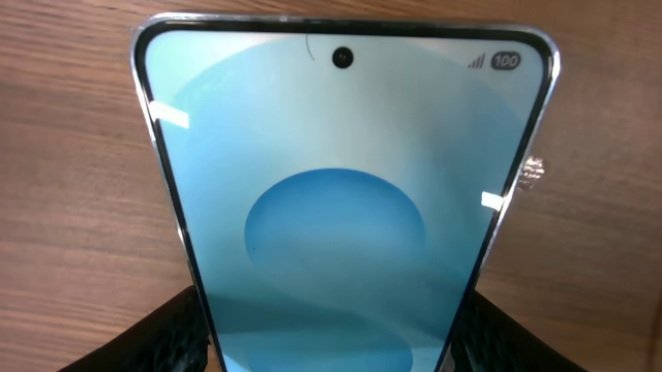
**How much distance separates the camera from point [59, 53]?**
137 mm

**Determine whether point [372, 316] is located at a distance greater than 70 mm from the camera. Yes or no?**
yes

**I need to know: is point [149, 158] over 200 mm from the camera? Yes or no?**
no

